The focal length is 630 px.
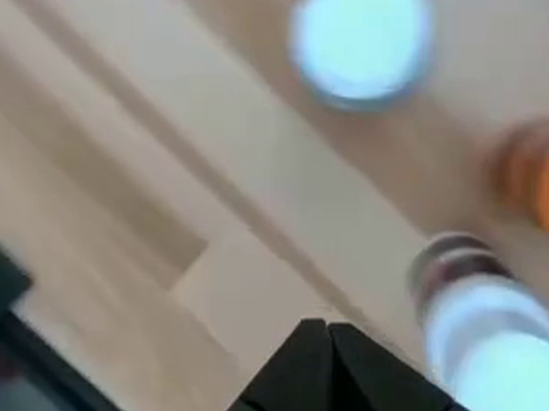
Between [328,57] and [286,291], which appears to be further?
[286,291]

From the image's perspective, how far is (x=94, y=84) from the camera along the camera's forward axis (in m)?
0.240

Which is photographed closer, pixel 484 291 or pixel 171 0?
pixel 484 291

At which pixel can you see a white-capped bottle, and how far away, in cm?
(361,31), 12.8 cm

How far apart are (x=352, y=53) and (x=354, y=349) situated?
0.065 metres

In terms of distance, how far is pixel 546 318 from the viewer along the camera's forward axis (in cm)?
15.3

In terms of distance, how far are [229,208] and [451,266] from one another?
0.291 ft

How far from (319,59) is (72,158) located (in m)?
0.146

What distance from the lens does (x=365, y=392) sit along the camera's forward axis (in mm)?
77

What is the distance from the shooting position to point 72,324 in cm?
25.9

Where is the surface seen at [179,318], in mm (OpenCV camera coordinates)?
(-38, 46, 252)

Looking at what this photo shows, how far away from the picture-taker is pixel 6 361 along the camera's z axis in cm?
26.5

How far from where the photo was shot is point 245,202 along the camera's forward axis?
240mm

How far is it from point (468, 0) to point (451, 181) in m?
0.062

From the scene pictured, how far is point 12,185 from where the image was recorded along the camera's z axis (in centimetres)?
25.2

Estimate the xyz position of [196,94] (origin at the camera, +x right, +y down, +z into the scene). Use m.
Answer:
(-0.029, -0.041, 0.236)

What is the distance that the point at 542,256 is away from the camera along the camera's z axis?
22.8 centimetres

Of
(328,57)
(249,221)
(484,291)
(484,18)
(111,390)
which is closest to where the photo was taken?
(328,57)
